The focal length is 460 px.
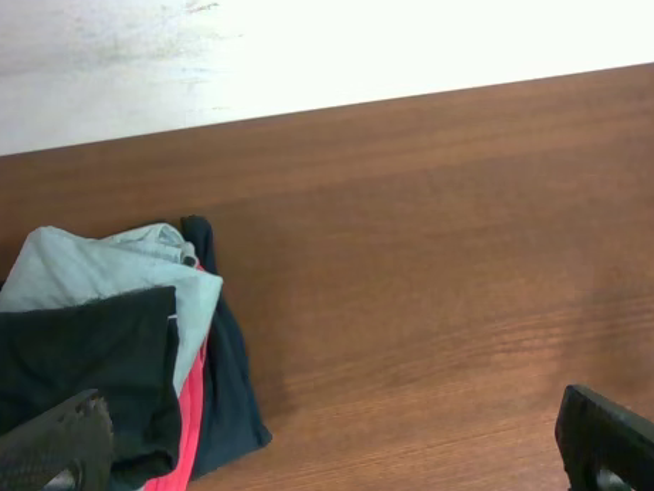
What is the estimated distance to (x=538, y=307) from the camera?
49.6 centimetres

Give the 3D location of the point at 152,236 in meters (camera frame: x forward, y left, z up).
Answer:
(0.427, 0.160, 0.008)

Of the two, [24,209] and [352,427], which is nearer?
[352,427]

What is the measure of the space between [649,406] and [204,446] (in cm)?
41.7

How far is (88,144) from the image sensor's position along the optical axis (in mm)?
649

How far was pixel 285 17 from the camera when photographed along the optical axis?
561 millimetres

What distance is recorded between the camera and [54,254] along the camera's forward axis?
0.393m

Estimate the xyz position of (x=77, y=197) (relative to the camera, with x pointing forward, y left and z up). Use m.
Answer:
(0.595, 0.320, 0.061)

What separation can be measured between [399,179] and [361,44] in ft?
0.610

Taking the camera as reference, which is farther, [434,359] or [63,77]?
[63,77]

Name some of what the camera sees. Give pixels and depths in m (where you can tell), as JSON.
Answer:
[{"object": "light grey-blue garment", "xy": [95, 270], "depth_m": 0.384}, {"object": "orange-red garment", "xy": [185, 427]}, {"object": "navy garment", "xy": [230, 390], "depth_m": 0.406}, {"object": "black T-shirt", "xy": [39, 369], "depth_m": 0.326}]

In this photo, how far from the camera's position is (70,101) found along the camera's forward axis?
0.596 metres

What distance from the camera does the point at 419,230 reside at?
1.824ft

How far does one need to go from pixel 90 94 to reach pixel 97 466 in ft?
2.011

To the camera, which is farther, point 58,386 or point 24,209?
point 24,209

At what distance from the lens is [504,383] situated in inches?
17.72

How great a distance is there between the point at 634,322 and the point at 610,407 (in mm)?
496

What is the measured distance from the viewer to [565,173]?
602 millimetres
